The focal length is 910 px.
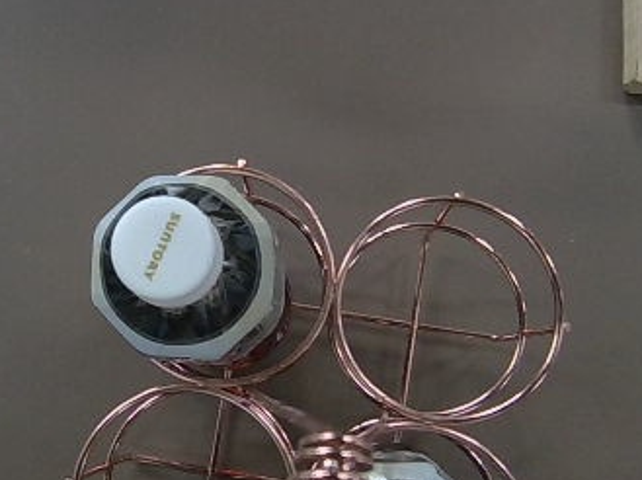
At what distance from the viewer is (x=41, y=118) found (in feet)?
1.580

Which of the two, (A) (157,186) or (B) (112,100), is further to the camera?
(B) (112,100)

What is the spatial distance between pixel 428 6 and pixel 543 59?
68 mm

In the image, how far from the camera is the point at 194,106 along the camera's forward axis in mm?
489

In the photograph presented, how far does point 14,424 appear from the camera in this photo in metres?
0.450

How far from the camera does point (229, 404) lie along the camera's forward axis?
0.459 metres

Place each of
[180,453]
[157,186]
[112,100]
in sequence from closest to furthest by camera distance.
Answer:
[157,186] → [180,453] → [112,100]

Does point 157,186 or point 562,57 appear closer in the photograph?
point 157,186

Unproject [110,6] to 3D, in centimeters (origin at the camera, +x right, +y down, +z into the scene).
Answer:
(-11.7, -13.0, 49.6)

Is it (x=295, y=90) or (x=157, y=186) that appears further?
(x=295, y=90)

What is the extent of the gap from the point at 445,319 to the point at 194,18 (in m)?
0.212

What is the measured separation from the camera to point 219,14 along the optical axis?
499 mm

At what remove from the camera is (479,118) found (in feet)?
1.633

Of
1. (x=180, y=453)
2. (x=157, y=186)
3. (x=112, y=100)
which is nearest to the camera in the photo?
(x=157, y=186)

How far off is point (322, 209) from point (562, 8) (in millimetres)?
173

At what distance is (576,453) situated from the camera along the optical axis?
0.468 metres

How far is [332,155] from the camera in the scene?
0.489 m

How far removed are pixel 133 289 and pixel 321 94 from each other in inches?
9.87

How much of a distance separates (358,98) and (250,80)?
59 mm

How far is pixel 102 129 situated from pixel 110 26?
2.35 inches

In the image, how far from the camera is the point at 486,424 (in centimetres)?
46.8

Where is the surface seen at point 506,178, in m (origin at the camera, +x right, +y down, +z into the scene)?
(0.097, -0.032, 0.493)

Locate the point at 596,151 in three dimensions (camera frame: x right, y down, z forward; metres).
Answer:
(0.145, -0.047, 0.499)
